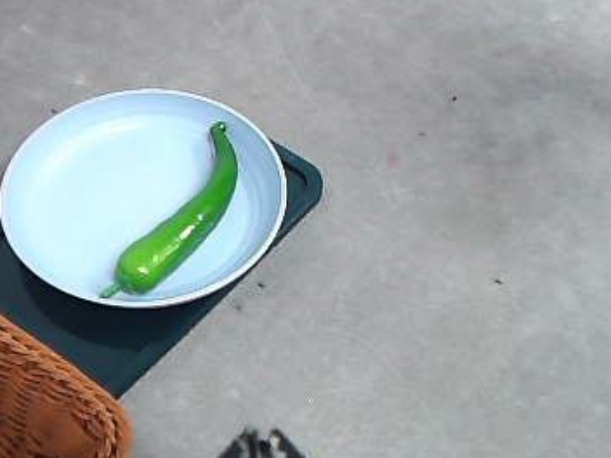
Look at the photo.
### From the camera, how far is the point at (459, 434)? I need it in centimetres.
48.1 cm

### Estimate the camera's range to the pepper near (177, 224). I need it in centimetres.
54.3 cm

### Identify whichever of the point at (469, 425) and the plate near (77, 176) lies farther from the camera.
the plate near (77, 176)

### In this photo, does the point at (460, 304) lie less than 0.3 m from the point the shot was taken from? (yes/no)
no

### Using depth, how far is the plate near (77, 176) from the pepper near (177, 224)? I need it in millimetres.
103 mm

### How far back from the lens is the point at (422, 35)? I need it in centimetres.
72.0 cm

